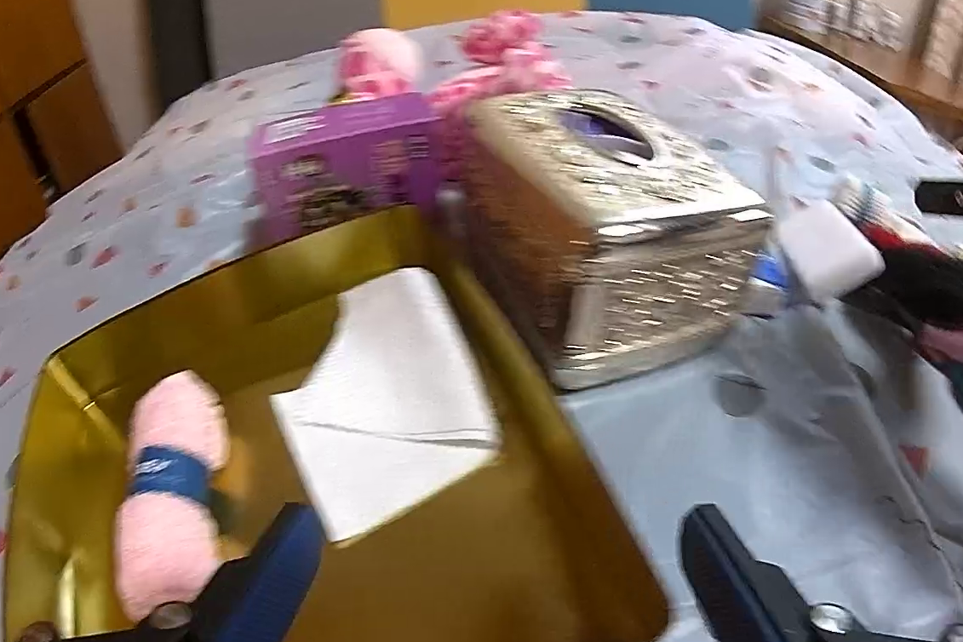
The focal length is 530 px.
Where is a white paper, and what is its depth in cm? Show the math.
Location: (393, 400)
Edge pixels: (287, 447), (472, 355)
Apparent span = √((472 − 287)² + (447 − 355)²) = 207 px
Physical span ≈ 10.7 cm
Depth = focal length × physical span / apparent span = 530 × 10.7 / 207 = 27.4 cm
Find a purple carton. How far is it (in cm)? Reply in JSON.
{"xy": [342, 170], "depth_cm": 29.5}
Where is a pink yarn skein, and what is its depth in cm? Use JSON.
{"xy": [169, 504], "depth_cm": 19.1}
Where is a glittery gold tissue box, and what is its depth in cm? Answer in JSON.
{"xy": [606, 230], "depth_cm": 20.4}
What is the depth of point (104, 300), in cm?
36.5
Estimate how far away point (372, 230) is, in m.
0.311
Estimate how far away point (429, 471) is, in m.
0.242
